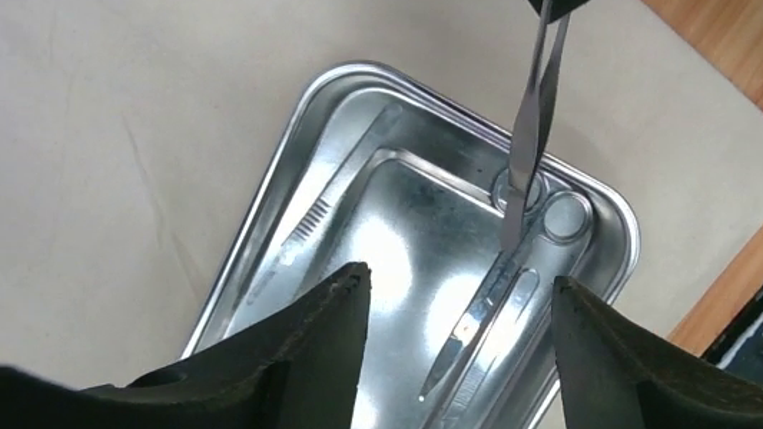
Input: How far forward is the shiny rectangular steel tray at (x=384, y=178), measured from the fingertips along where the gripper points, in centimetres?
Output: 10.7
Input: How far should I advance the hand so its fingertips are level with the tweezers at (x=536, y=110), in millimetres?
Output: 32
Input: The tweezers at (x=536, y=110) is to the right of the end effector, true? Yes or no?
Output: Yes
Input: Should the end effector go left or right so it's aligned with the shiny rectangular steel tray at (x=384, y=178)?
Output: left
